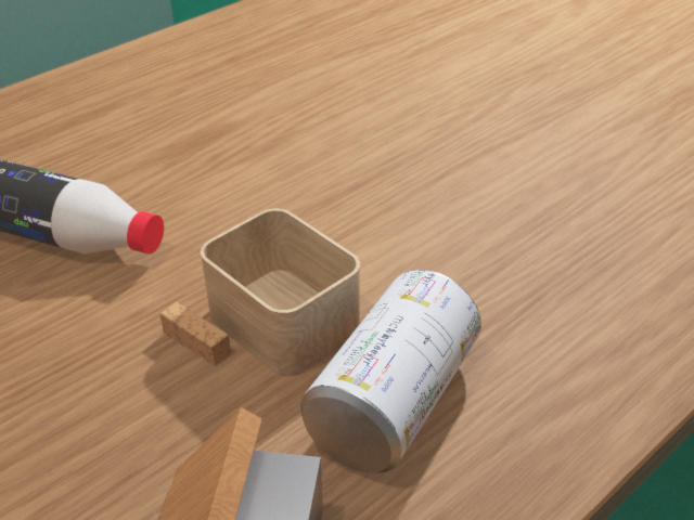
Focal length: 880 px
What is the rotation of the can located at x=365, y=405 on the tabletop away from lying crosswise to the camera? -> roughly 60 deg
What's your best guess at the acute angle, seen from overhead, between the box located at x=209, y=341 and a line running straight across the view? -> roughly 39 deg
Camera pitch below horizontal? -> roughly 40 deg
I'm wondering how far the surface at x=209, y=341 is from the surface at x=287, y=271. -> roughly 10.2 cm
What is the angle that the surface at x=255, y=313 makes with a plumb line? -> roughly 0 deg
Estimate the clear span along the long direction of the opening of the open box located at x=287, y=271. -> roughly 8.9 cm
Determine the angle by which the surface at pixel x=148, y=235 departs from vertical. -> roughly 1 deg
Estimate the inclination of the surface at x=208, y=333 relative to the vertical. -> roughly 90 deg
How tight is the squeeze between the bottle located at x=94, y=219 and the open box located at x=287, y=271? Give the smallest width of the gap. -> roughly 6.3 cm
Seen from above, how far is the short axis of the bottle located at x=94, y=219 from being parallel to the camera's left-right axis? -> roughly 68 deg
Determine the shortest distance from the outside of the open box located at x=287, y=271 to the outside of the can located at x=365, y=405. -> roughly 1.7 cm
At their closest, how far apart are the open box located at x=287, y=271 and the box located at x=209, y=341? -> roughly 1.0 cm
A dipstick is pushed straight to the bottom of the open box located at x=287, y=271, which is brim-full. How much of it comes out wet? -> roughly 5.6 cm
